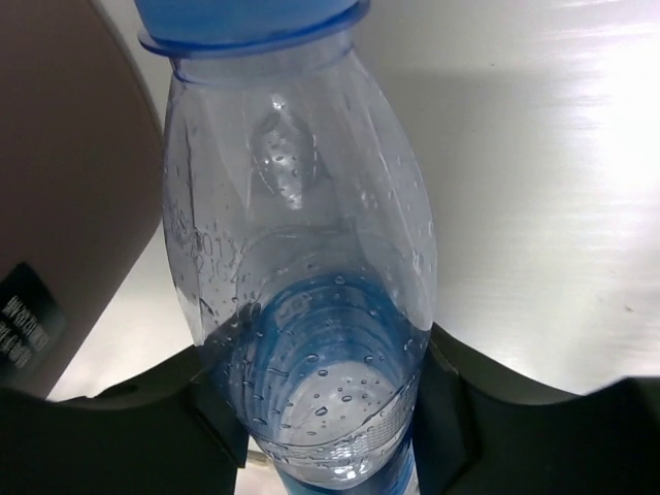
Prompt: Which is nearer to the camera, would you say: the spot at pixel 240,436 or the spot at pixel 467,30?
Response: The spot at pixel 467,30 is in front.

Prompt: Which is nearer to the camera, would you say: the spot at pixel 155,229 or the blue-label bottle at 299,258?
Response: The blue-label bottle at 299,258 is in front.

Prompt: Which is nearer to the camera, would you say: the spot at pixel 592,267 or the spot at pixel 342,80?
Response: The spot at pixel 342,80 is in front.

Prompt: What's the depth to the spot at pixel 337,176?
Response: Estimated at 98 millimetres.

Prompt: Q: distance between the spot at pixel 342,80 and the spot at pixel 295,57?
Response: roughly 12 millimetres

